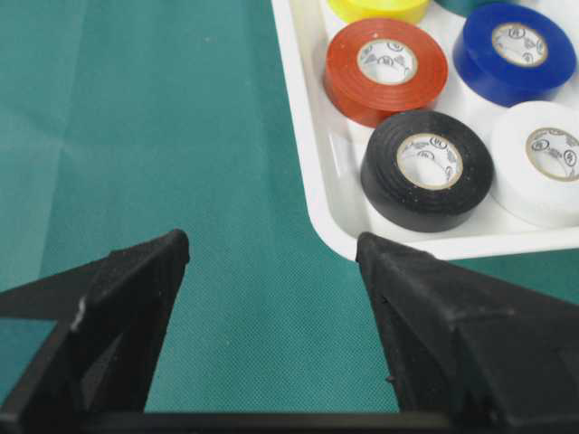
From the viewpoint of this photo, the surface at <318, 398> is 27.8 cm away.
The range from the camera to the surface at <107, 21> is 38.0 cm.
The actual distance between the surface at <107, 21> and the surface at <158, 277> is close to 30.3 cm.
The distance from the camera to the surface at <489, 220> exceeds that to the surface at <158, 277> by 20.6 cm.
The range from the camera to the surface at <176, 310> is 29.3 cm.
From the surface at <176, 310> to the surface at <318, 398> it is 8.2 cm.
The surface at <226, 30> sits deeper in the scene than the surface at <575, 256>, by 5.6 cm.
